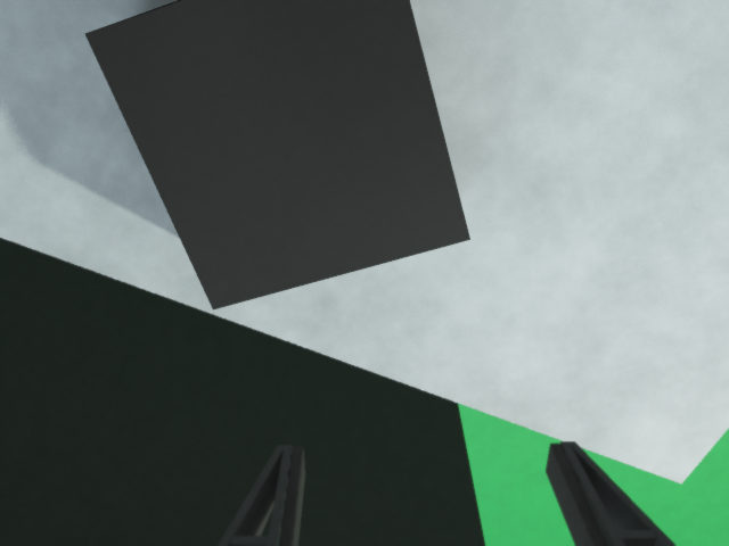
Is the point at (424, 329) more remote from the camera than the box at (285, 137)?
Yes
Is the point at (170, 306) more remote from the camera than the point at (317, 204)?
Yes
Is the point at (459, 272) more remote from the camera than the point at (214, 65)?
Yes
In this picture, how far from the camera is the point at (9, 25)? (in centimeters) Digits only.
39.4
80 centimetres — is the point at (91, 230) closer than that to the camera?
Yes
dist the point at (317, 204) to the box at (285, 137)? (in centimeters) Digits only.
4.5
